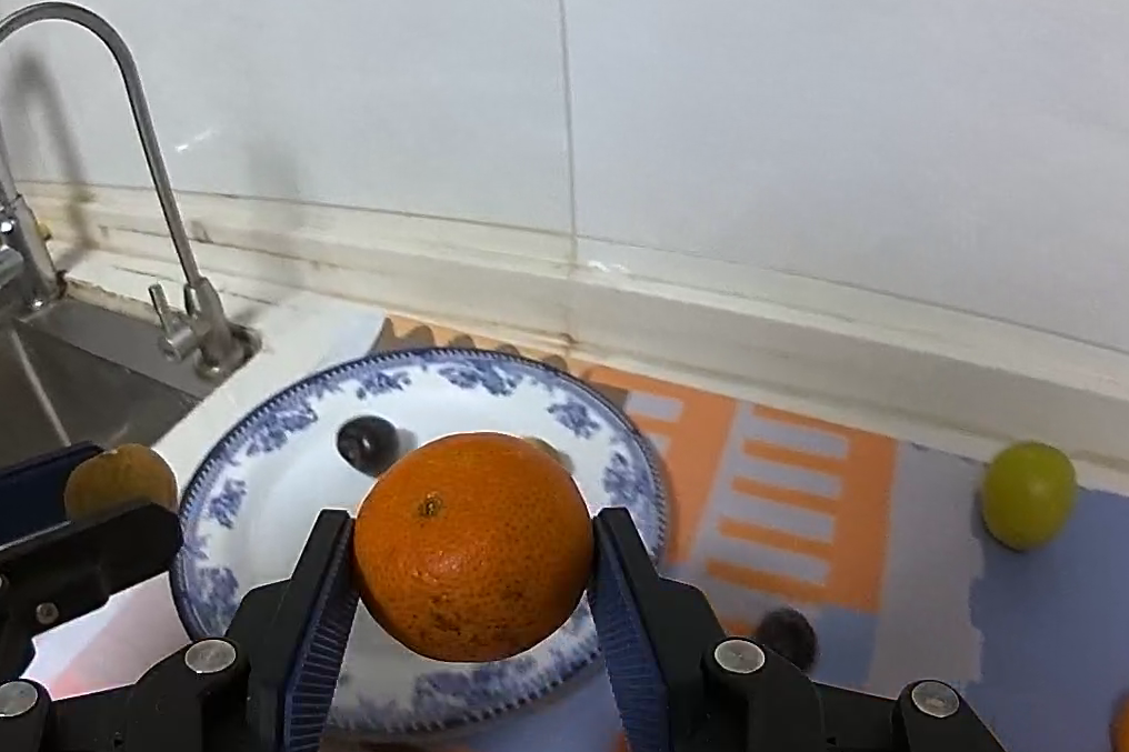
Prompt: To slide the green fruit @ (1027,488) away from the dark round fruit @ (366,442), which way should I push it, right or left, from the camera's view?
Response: right

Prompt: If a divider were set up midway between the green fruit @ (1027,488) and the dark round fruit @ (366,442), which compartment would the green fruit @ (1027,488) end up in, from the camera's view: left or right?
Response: right

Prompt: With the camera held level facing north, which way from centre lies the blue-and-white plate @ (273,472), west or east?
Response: west

